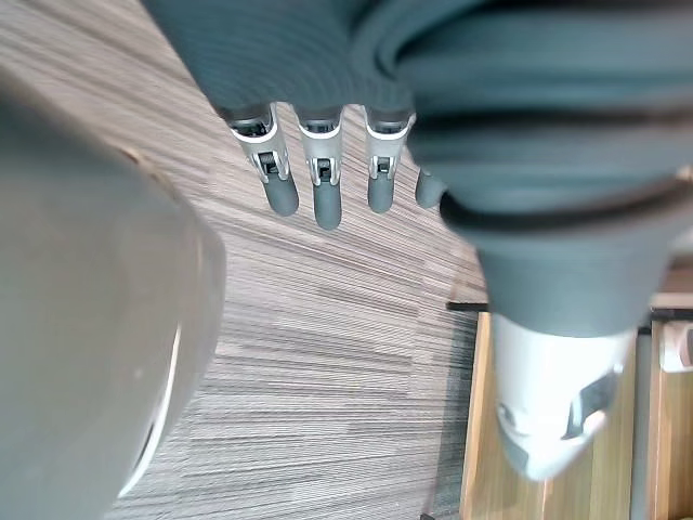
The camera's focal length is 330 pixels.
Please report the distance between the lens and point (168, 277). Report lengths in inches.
7.1 in.
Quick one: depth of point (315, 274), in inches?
25.1 in.
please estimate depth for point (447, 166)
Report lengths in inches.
2.0 in.
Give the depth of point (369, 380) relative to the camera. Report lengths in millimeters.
707 mm.
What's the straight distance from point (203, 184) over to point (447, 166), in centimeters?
54.9 cm.
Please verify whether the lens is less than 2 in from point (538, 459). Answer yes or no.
No.
